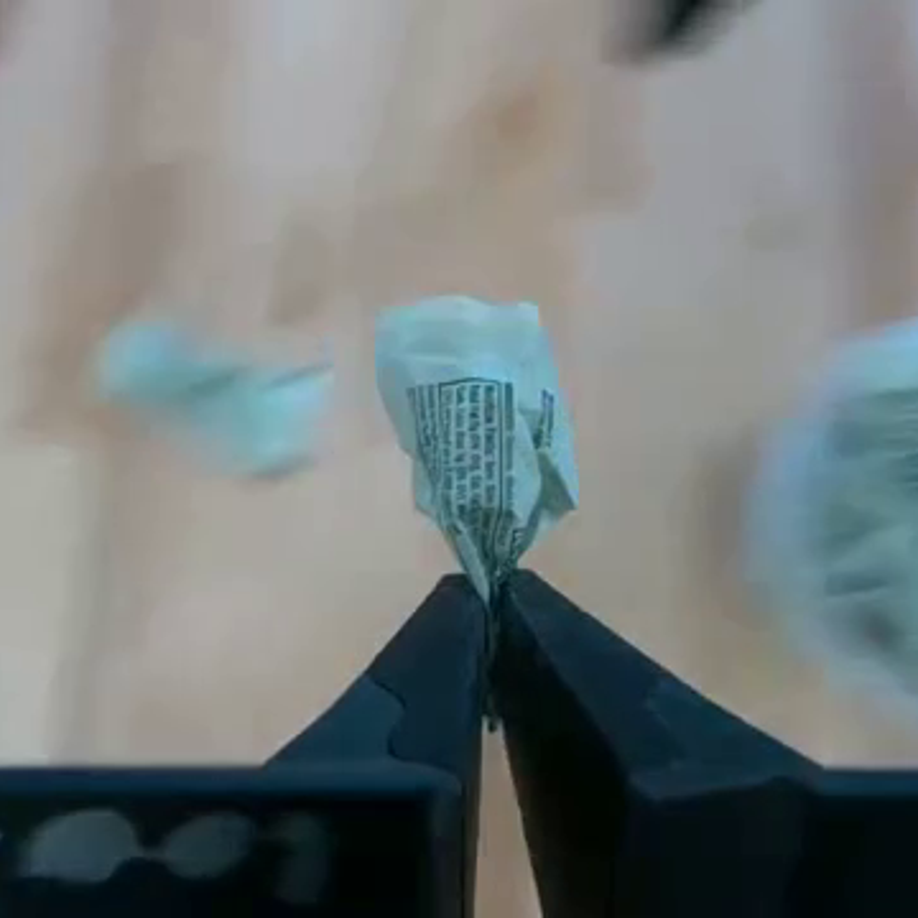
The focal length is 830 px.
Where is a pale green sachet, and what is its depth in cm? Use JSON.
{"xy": [470, 391], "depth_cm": 10.8}
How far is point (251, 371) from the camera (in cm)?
23.5
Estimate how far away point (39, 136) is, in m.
0.24
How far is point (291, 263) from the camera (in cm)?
24.5
